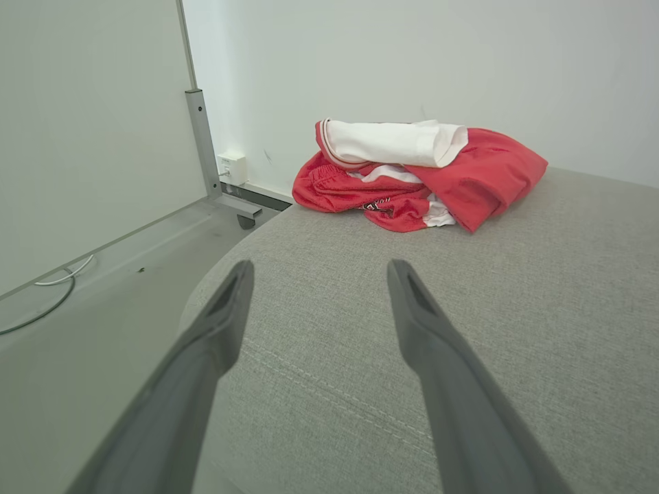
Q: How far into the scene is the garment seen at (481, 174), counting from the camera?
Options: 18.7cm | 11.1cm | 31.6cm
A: 31.6cm
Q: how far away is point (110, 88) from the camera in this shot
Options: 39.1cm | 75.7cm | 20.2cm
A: 75.7cm
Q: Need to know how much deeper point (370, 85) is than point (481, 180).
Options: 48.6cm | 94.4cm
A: 48.6cm
